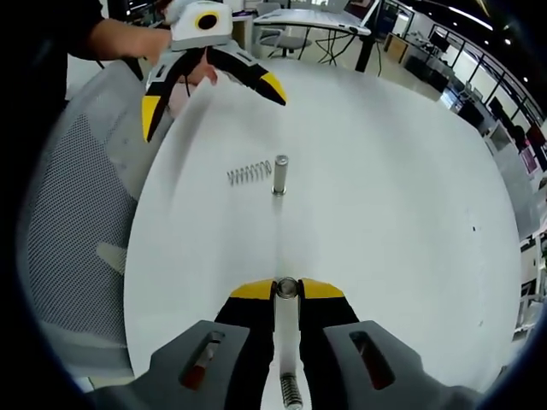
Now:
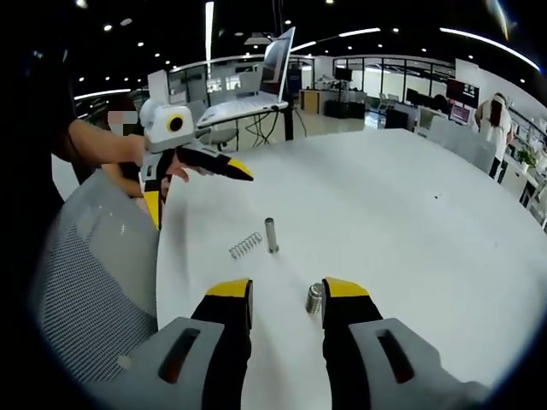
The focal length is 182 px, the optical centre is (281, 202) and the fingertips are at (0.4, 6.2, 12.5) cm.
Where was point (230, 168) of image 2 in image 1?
[262, 83]
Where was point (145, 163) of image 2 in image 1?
[161, 61]
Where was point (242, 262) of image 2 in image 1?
[238, 192]
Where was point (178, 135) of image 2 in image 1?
[208, 34]
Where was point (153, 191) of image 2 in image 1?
[154, 96]
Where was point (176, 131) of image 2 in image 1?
[206, 30]
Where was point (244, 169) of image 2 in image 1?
[277, 89]
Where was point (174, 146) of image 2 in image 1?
[203, 45]
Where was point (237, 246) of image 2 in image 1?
[238, 171]
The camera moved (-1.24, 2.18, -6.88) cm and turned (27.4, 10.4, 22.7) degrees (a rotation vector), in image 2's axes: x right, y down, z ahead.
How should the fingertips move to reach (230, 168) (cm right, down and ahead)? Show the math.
Same point in image 1: (262, 83)
Lens distortion: too large to triangulate
Depth by eye ≈ 26.5 cm
Right of the camera ≈ -7.7 cm
Down from the camera ≈ -5.1 cm
Offset = (right, down, depth) - fingertips = (-7.7, -5.1, 26.5) - (0.4, 6.2, 12.5) = (-8.1, -11.3, 14.0) cm
Between the fingers? no
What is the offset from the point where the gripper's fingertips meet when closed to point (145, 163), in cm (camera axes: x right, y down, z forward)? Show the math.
Same point in image 1: (161, 61)
Lens distortion: too large to triangulate
Depth by eye ≈ 19.1 cm
Right of the camera ≈ -18.3 cm
Down from the camera ≈ -5.2 cm
Offset = (right, down, depth) - fingertips = (-18.3, -5.2, 19.1) - (0.4, 6.2, 12.5) = (-18.7, -11.4, 6.6) cm
Between the fingers? no
